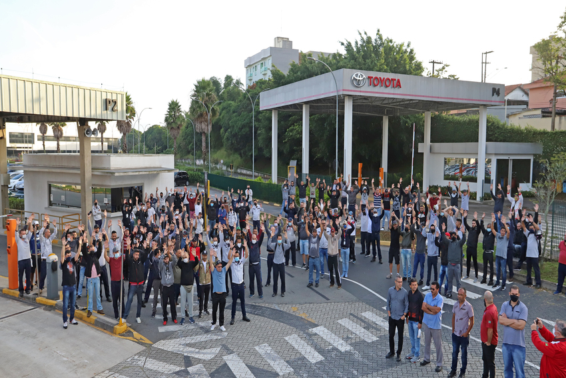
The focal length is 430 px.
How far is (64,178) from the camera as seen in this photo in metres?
22.2

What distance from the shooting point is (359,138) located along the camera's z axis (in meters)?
42.3

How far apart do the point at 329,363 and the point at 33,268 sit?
9.68 m

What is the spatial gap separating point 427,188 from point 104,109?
81.9ft

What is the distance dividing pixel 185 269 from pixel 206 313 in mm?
1574

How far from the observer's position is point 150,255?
10.8 meters

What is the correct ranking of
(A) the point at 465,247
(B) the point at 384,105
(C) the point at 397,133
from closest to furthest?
(A) the point at 465,247 → (B) the point at 384,105 → (C) the point at 397,133

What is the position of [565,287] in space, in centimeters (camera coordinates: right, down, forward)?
(791, 276, 1194)

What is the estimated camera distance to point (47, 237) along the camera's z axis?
1212 centimetres

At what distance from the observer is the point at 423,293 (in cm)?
1194

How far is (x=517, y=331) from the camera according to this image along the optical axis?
7031 millimetres

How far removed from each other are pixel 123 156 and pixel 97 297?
465 inches

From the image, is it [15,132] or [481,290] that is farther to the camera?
[15,132]

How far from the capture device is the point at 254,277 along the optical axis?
13.5 meters

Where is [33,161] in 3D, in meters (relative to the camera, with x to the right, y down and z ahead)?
(-13.91, -1.52, 23.80)

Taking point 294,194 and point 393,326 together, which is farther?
point 294,194

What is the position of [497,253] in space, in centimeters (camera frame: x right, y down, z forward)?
(612, 182, 1216)

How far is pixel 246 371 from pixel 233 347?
108 centimetres

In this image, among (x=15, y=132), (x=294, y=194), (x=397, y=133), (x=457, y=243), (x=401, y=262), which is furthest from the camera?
(x=15, y=132)

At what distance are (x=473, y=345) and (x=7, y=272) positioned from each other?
15295mm

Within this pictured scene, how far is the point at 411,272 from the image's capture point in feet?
44.0

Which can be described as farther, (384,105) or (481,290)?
(384,105)

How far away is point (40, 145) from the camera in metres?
78.5
